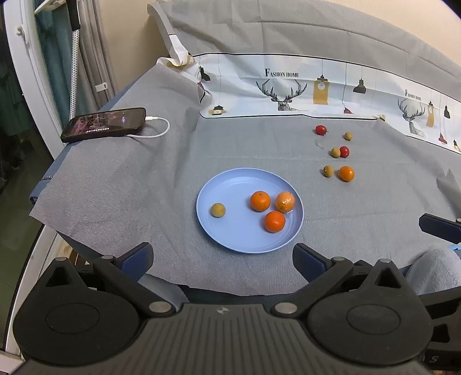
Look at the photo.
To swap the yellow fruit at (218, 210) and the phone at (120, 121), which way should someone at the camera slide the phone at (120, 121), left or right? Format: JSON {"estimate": "right"}
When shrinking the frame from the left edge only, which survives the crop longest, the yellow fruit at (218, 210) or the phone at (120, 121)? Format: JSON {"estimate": "the yellow fruit"}
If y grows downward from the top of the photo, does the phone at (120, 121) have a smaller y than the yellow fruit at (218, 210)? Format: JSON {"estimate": "yes"}
